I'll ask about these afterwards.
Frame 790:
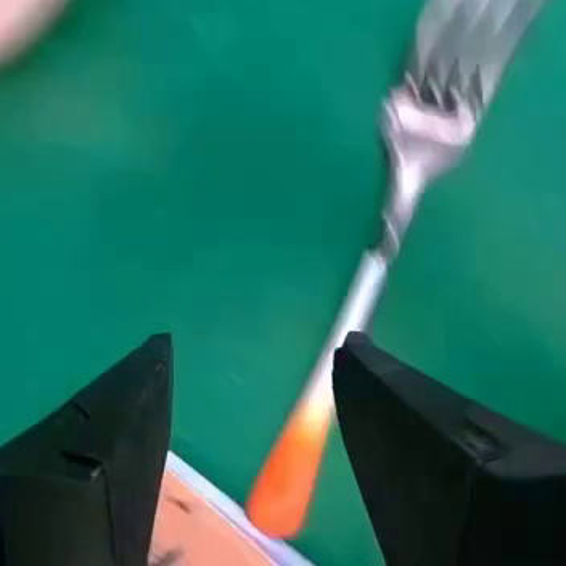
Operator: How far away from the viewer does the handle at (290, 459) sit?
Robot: The camera sees the handle at (290, 459) at a depth of 18.4 cm.
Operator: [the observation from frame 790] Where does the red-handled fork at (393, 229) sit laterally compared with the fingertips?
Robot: With respect to the gripper tips, the lateral displacement of the red-handled fork at (393, 229) is 4.4 cm to the right.
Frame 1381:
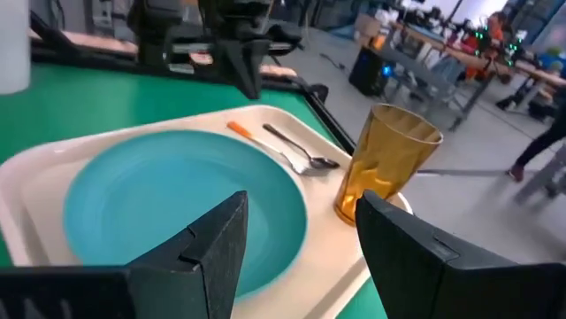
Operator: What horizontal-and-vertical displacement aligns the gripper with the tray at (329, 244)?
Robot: In the wrist camera view, aligning the jaws with the tray at (329, 244) takes a move of 5.1 cm to the right and 17.4 cm down.
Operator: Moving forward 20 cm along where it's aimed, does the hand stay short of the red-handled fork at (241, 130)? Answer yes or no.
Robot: Yes
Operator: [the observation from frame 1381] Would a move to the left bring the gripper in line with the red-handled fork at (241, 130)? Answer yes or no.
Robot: Yes
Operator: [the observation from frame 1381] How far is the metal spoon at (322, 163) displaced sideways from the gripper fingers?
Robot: The left/right displacement of the metal spoon at (322, 163) relative to the tool tip is 6.1 cm to the right.
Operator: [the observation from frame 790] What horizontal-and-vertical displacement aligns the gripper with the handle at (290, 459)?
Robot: To center the handle at (290, 459) on the tool axis, the gripper moves 1.6 cm to the right and 7.0 cm down.
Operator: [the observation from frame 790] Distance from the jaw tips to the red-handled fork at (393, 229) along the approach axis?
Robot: For the fingertips to be even with the red-handled fork at (393, 229), the arm must advance 5.8 cm.
